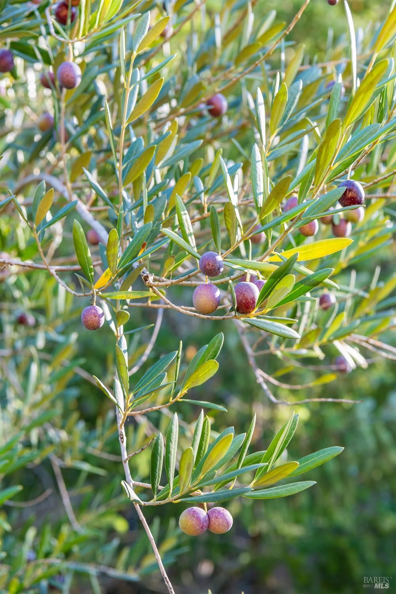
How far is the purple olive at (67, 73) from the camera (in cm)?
111.0
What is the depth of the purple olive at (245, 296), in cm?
92.7
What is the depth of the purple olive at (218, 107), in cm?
125.9
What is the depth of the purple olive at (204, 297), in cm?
93.3
